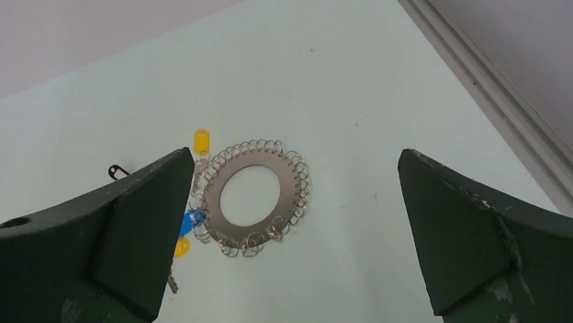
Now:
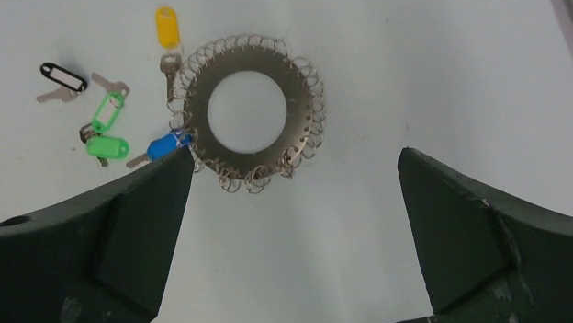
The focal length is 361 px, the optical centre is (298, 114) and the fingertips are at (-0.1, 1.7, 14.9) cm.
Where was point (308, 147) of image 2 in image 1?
[294, 216]
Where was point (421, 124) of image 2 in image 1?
[387, 193]
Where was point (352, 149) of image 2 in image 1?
[331, 216]
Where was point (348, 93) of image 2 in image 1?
[327, 174]
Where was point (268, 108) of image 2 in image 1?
[266, 191]
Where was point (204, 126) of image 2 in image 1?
[216, 209]
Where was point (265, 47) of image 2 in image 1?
[268, 147]
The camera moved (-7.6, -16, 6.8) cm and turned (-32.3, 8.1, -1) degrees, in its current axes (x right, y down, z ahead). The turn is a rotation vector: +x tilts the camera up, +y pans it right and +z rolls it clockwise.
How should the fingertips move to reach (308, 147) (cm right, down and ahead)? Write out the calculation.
Match in image 1: (294, 216)
Lens distortion: small
With the camera's turn undone = (294, 216) rotated by (32.3, -8.1, 1) degrees = (241, 6)
Shift in y = 6 - 147 = -141 px
Pixels from centre = 6 - 114 = -108 px
Depth = (focal length * move down - pixels from centre * move ahead) / shift = (361 * (-16) - (-108) * 6.8) / (-141) = (-5776 - (-734.4)) / (-141) = -5041.6 / (-141) = 35.8 cm
Right of the camera = (x - centre x) * depth / focal length = (308 - 298) * 35.8 / 361 = 1.0 cm
Down from the camera = (y - centre y) * depth / focal length = (147 - 114) * 35.8 / 361 = 3.3 cm
Offset = (right, down, depth) - fingertips = (1.0, 3.3, 35.8) - (-0.1, 1.7, 14.9) = (1.1, 1.6, 20.9) cm
Between the fingers? no
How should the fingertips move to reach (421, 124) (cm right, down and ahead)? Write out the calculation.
Match in image 1: (387, 193)
Lens distortion: small
With the camera's turn undone = (387, 193) rotated by (32.3, -8.1, 1) degrees = (336, -16)
Shift in y = -16 - 124 = -140 px
Pixels from centre = -16 - 114 = -130 px
Depth = (focal length * move down - pixels from centre * move ahead) / shift = (361 * (-16) - (-130) * 6.8) / (-140) = (-5776 - (-884)) / (-140) = -4892 / (-140) = 34.9 cm
Right of the camera = (x - centre x) * depth / focal length = (421 - 298) * 34.9 / 361 = 11.9 cm
Down from the camera = (y - centre y) * depth / focal length = (124 - 114) * 34.9 / 361 = 1.0 cm
Offset = (right, down, depth) - fingertips = (11.9, 1.0, 34.9) - (-0.1, 1.7, 14.9) = (12.0, -0.7, 20.0) cm
Between the fingers? no
